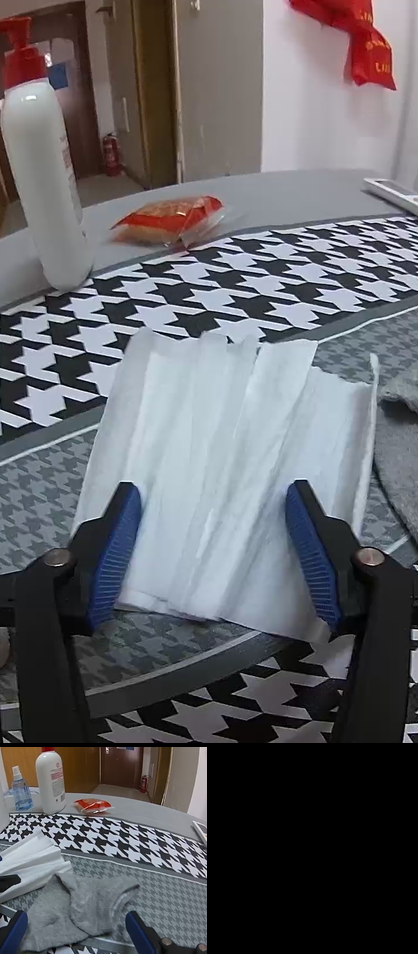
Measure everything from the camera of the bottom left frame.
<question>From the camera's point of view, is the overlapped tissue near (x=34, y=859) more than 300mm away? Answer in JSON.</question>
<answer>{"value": false}</answer>
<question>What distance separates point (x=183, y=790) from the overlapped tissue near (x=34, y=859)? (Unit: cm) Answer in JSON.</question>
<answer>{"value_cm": 147}</answer>
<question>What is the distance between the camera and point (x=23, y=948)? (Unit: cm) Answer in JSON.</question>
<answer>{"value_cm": 8}</answer>
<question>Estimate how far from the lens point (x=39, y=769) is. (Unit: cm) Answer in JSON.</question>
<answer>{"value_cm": 24}</answer>
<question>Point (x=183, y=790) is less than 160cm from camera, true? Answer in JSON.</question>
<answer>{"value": true}</answer>
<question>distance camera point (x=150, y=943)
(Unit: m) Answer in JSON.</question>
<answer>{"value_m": 0.07}</answer>
